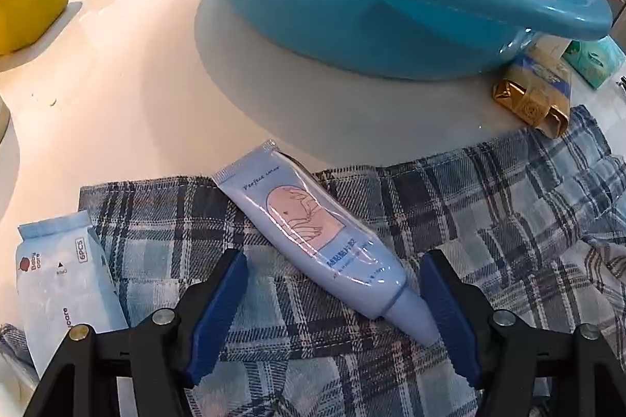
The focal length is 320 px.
breadth of the pale blue tube at 289,208 (centimeters)	3
